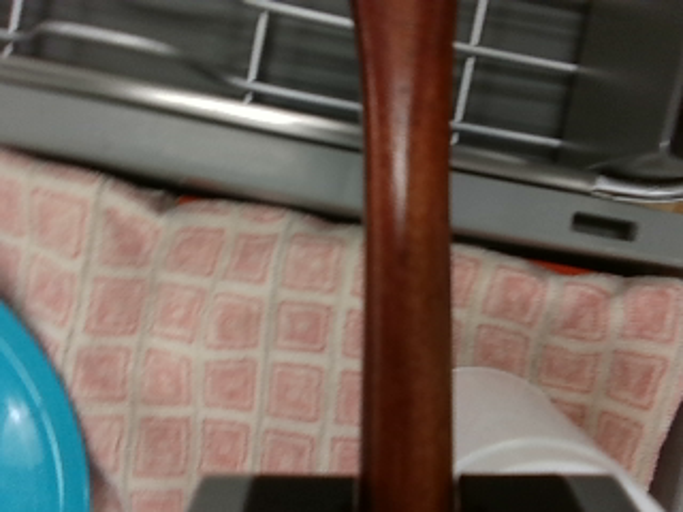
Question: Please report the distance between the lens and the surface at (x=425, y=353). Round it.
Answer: approx. 9 cm

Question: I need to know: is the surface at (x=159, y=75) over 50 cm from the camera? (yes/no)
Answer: no

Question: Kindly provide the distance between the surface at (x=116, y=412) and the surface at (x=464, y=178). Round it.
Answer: approx. 13 cm

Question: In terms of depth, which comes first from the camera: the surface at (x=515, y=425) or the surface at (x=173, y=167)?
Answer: the surface at (x=515, y=425)

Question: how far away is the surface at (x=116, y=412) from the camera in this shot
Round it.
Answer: approx. 21 cm

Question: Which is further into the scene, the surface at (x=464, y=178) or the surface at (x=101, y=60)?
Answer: the surface at (x=101, y=60)

